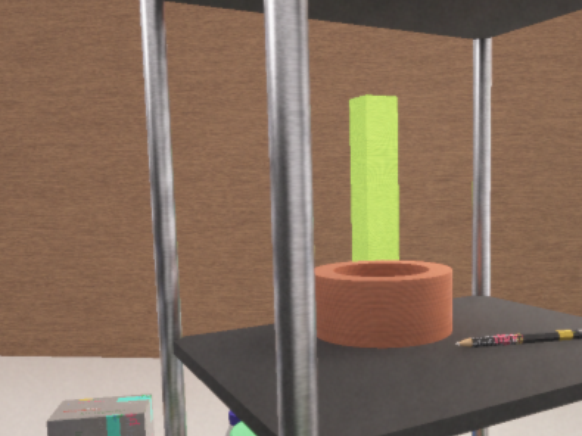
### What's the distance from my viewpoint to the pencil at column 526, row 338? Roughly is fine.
approximately 41cm

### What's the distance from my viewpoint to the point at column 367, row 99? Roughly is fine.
approximately 226cm

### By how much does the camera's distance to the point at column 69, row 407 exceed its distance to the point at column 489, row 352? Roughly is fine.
approximately 25cm

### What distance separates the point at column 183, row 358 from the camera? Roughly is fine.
approximately 44cm

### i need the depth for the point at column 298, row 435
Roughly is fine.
approximately 25cm

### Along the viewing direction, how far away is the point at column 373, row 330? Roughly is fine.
approximately 42cm

